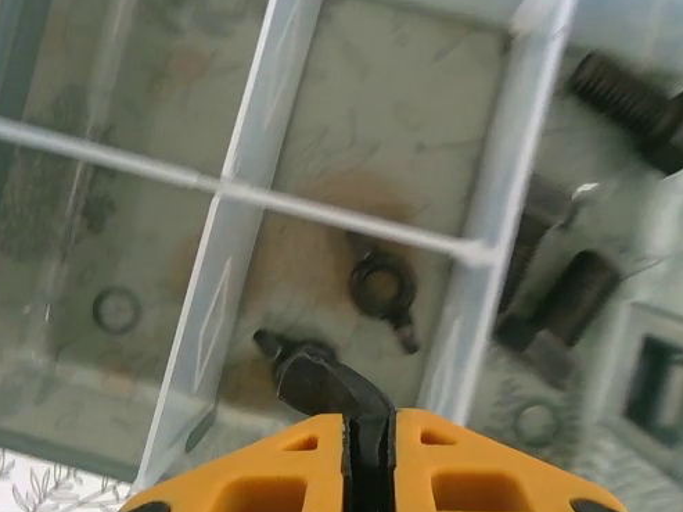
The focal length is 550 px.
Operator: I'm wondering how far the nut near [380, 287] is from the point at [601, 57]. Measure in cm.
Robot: Around 9.4 centimetres.
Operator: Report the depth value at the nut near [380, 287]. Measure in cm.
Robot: Around 17.5 centimetres.
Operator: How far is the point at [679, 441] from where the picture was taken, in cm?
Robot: Around 13.3 centimetres.
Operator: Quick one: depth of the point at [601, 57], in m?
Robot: Around 0.152 metres.
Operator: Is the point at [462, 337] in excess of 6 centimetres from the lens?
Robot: Yes.
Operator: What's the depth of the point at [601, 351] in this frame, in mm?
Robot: Around 175 millimetres.
